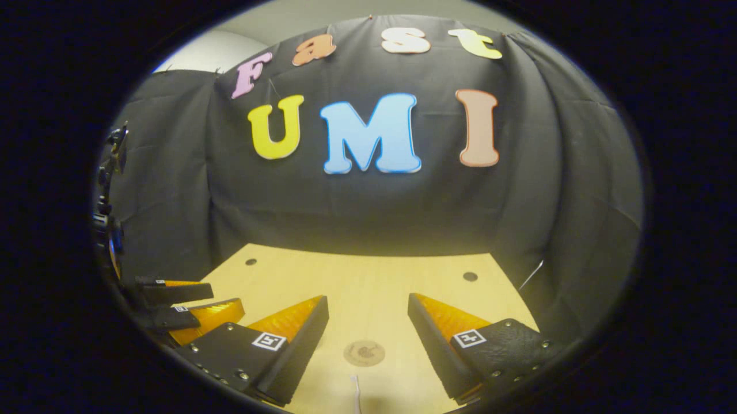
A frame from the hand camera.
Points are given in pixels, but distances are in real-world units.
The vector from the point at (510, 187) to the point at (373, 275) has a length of 0.547 metres.
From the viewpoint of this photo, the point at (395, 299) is 0.447 metres away.
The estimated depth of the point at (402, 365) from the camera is 0.250 metres.
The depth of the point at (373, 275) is 0.558 metres.
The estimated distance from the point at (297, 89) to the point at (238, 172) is 0.434 metres.
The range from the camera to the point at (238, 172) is 0.630 metres.
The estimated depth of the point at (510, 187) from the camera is 0.464 metres.
